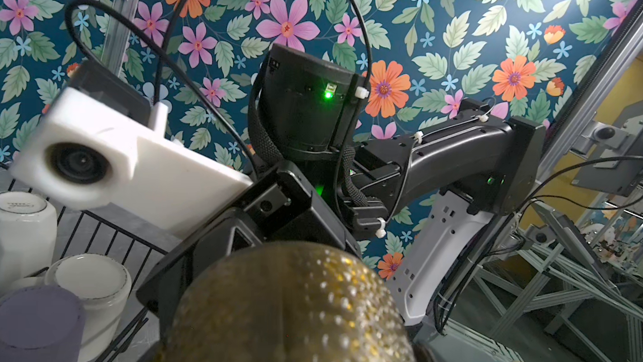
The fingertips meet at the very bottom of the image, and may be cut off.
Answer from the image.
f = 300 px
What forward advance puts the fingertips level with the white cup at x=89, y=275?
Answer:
20.0 centimeters
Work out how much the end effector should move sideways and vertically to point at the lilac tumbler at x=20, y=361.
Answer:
18.6 centimeters to the left, then 10.6 centimeters down
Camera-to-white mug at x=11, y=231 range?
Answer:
31.1 centimeters
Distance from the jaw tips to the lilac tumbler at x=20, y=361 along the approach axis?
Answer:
7.6 centimeters
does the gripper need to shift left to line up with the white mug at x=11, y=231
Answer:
yes
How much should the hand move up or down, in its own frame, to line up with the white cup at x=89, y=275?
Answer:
14.6 centimeters down
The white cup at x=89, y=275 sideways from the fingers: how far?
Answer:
22.2 centimeters to the left
